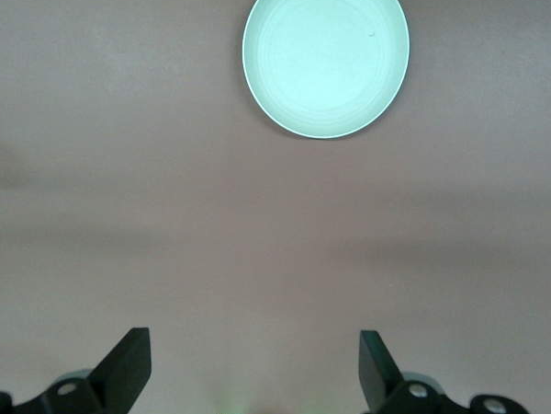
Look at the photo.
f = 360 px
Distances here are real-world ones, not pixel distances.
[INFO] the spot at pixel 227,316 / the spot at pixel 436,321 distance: 35.2 cm
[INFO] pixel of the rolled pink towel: Not in frame
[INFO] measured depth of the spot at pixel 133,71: 52.0 cm
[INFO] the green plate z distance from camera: 49.8 cm
